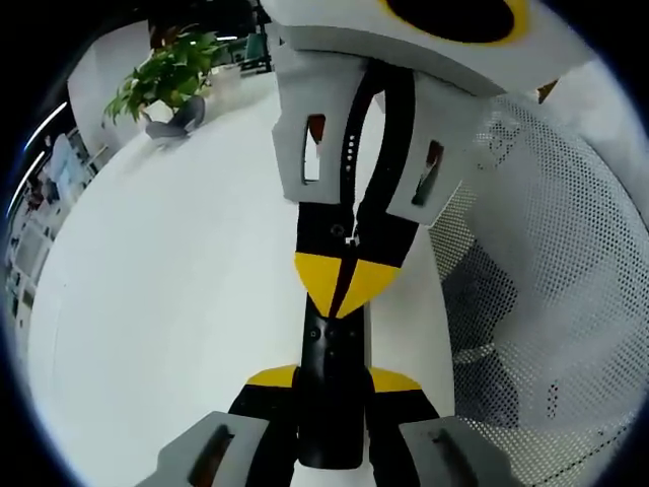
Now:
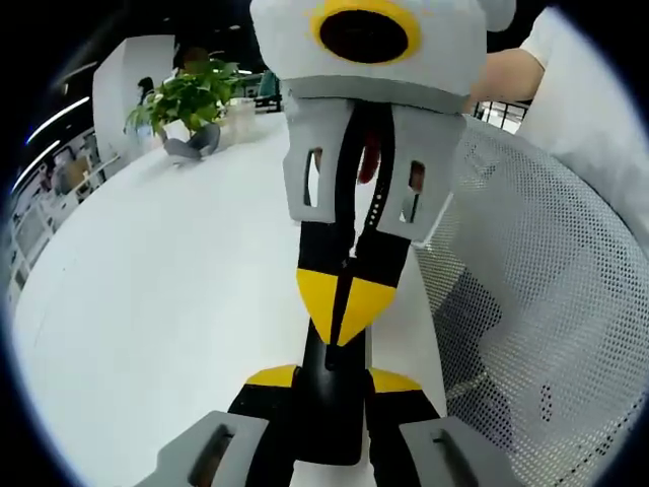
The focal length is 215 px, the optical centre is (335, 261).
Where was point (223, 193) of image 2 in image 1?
[211, 172]
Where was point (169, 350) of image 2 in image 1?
[177, 363]
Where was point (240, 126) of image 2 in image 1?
[226, 93]
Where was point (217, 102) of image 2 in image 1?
[198, 74]
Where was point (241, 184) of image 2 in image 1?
[230, 158]
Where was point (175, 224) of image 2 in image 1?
[164, 216]
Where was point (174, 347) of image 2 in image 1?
[181, 359]
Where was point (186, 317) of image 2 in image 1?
[187, 325]
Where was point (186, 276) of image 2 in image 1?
[180, 278]
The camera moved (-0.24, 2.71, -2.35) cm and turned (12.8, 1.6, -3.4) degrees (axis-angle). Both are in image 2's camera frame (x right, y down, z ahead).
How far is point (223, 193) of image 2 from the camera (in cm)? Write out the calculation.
In image 1: (211, 172)
Lens distortion: too large to triangulate
Depth by eye ≈ 29.3 cm
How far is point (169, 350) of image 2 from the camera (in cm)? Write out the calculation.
In image 1: (177, 363)
Lens distortion: too large to triangulate
Depth by eye ≈ 12.1 cm
